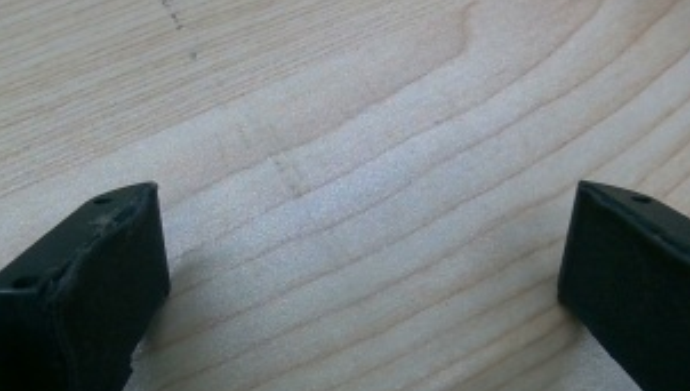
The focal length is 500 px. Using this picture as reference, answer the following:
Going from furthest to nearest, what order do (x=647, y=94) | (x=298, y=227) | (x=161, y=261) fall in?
(x=647, y=94), (x=298, y=227), (x=161, y=261)

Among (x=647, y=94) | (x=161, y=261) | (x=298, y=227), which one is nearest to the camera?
(x=161, y=261)

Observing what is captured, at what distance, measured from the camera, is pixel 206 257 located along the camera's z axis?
0.334 feet

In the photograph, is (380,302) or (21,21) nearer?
(380,302)

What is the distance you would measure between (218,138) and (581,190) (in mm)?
77

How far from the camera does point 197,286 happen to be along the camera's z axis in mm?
99

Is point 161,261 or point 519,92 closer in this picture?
point 161,261

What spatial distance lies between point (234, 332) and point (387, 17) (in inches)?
3.54

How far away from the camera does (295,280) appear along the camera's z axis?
100 mm

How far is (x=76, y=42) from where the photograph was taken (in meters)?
0.13

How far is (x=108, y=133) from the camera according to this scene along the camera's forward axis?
115 mm

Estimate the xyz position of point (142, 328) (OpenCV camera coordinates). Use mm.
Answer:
(-33, 22, 79)

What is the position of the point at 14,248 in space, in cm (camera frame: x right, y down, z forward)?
(-6.9, 1.1, 10.1)

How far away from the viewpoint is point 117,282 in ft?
0.23

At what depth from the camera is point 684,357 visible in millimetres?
65

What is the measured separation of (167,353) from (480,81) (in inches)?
3.76

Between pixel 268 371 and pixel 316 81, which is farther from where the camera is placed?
pixel 316 81

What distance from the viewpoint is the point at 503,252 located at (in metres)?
0.10

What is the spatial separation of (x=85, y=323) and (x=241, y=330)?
0.04m

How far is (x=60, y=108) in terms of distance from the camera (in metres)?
0.12

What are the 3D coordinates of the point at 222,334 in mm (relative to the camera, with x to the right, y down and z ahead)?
(-24, 27, 95)
